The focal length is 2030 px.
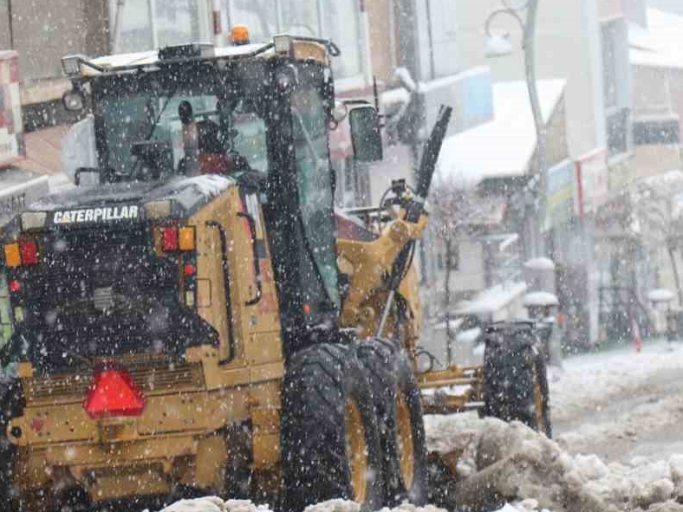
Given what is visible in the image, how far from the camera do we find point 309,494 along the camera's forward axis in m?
11.6

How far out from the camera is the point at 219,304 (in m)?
11.6

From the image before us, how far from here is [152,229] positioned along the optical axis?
11.4 meters

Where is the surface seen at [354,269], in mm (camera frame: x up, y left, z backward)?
(-98, -95, -14308)

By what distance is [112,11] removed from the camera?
950 inches

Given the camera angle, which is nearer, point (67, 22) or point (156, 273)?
point (156, 273)

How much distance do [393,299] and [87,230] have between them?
3555 mm

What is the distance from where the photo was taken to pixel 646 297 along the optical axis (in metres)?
46.7

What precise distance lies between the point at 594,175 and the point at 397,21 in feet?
31.3

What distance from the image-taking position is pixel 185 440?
11.4m

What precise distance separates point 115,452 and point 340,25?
64.6 ft

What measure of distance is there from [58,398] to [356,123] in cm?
315

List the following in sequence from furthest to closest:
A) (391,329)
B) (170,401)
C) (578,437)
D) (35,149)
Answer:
(35,149) > (578,437) > (391,329) > (170,401)

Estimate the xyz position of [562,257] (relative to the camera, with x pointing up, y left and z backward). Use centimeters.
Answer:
(-4, -482, -4413)

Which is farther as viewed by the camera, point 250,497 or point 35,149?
point 35,149

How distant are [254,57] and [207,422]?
2619 millimetres

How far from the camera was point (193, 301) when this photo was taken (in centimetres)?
1138

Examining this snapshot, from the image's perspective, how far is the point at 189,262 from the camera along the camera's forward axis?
11.4m

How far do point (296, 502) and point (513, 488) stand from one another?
215 centimetres

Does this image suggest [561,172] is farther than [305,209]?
Yes

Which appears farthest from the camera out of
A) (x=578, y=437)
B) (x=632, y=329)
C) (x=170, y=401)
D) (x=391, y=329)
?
(x=632, y=329)

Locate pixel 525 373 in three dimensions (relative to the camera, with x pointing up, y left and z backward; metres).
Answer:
(-0.88, -1.38, -15.22)

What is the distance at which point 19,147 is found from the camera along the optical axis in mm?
21118
